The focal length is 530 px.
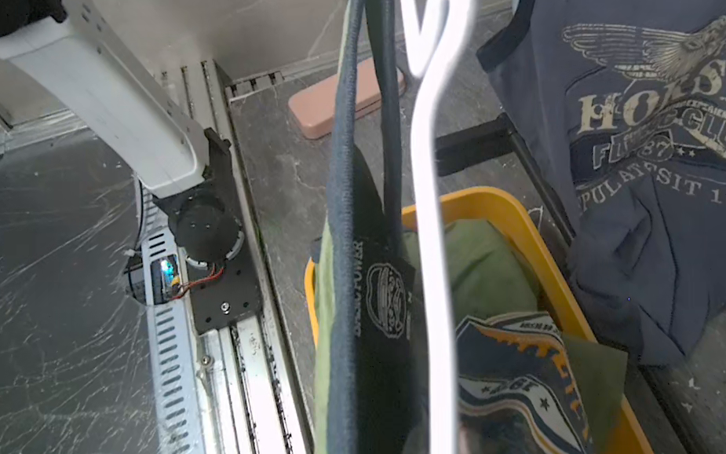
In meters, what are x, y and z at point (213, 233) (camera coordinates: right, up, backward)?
(-0.154, -0.001, -0.609)

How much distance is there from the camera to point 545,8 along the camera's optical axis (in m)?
0.365

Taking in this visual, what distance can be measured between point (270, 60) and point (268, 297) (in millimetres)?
416

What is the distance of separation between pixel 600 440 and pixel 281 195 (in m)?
0.450

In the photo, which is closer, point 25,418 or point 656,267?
point 656,267

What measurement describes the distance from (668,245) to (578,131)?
0.606 feet

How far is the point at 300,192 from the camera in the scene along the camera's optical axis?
0.708m

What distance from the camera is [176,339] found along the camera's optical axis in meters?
0.628

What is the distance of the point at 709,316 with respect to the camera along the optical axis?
540mm

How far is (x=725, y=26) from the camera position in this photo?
0.363 meters

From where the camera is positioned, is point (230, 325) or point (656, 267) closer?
point (656, 267)

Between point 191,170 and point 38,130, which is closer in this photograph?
point 191,170

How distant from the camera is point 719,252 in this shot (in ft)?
1.629

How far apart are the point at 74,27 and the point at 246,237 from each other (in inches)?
12.85

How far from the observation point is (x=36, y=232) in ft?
2.377

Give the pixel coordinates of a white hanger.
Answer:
(438,249)

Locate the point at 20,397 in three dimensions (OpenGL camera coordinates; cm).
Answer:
(-33.2, -15.0, -62.3)

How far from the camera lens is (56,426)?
1.979 ft
